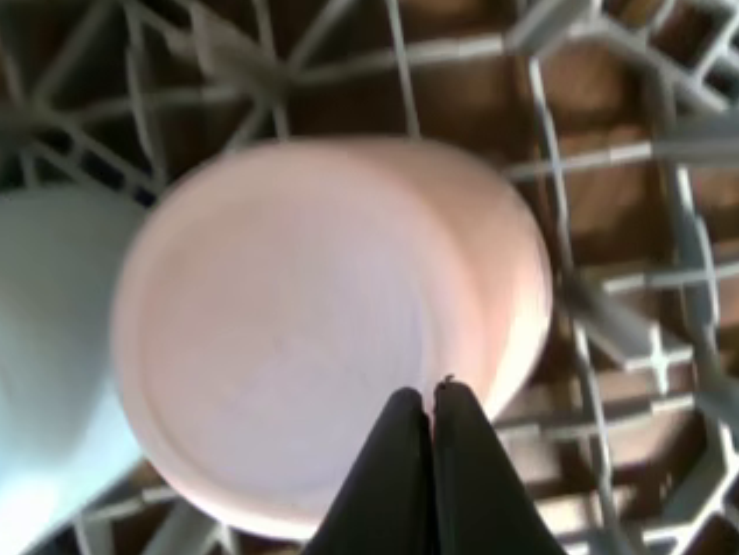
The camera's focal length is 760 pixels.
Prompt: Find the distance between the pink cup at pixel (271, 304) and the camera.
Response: The pink cup at pixel (271, 304) sits about 108 mm away.

